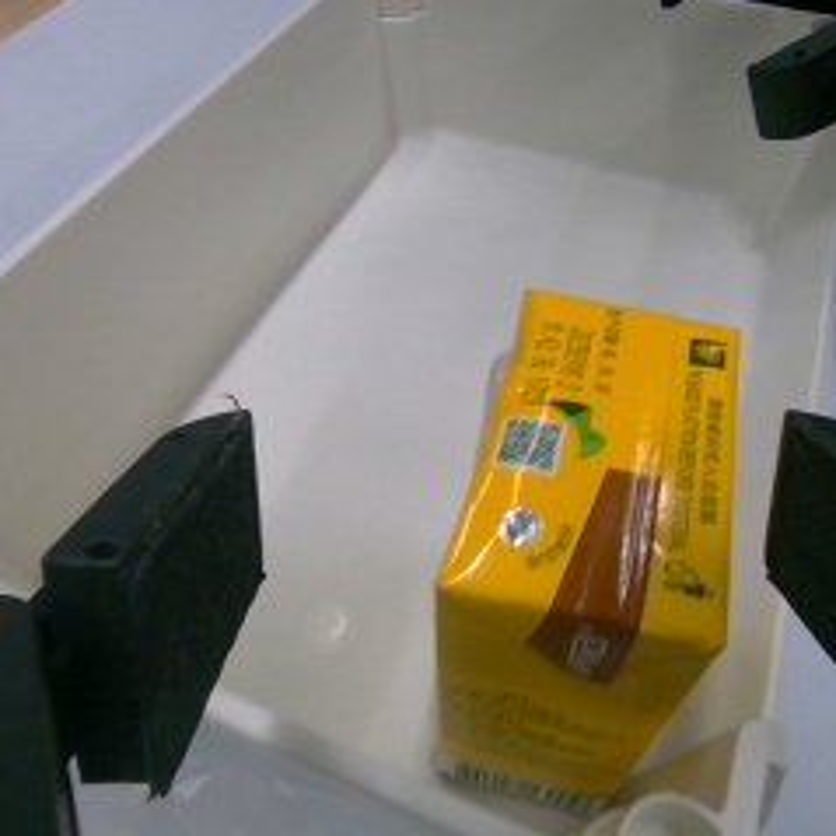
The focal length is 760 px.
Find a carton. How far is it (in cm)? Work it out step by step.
Location: (592, 536)
Edge pixels: (456, 533), (725, 581)
Size in pixels = √((725 - 456)² + (581 - 533)²) = 273 px
Actual size ≈ 3.9 cm
Depth = focal length · actual size / size in pixels = 760 · 3.9 / 273 = 10.9 cm
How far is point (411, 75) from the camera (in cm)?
33.7
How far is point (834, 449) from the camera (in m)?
0.088
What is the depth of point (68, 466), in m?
0.216
